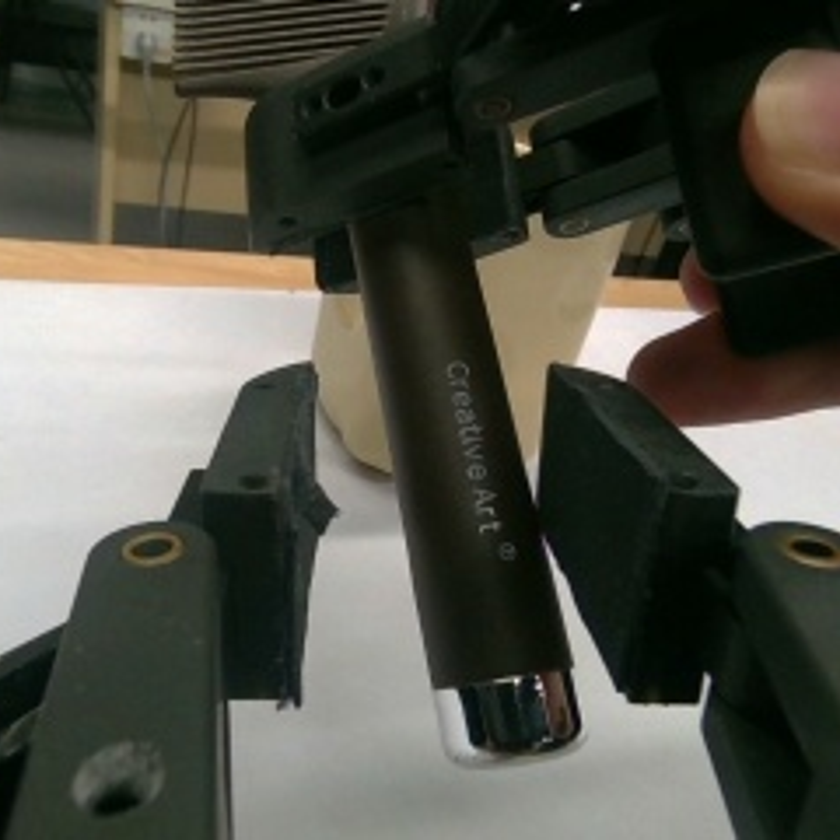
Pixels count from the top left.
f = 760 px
Size comparison in the real world: which is bigger, the small shiny cylinder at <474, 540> or the chrome cap at <509, 719>? Answer: The small shiny cylinder.
In the image, should the chrome cap at <509, 719> move up or down to reach the small shiny cylinder? Answer: Up.
